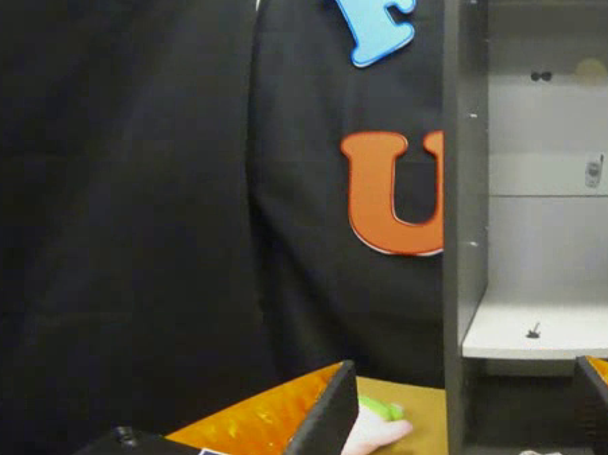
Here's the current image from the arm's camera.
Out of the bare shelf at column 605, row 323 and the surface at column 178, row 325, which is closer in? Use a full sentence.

Measured from the camera, the closer of the bare shelf at column 605, row 323 and the surface at column 178, row 325 is the bare shelf at column 605, row 323.

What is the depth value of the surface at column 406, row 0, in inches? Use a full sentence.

In camera coordinates, the surface at column 406, row 0 has a depth of 31.7 in.

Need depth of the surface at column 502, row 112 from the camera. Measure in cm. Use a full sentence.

In this image, the depth of the surface at column 502, row 112 is roughly 53.2 cm.

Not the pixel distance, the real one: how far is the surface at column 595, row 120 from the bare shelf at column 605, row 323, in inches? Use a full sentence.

The straight-line distance between the surface at column 595, row 120 and the bare shelf at column 605, row 323 is 12.8 in.

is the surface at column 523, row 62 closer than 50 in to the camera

yes

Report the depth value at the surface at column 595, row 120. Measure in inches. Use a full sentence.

The surface at column 595, row 120 has a depth from the camera of 18.4 in.

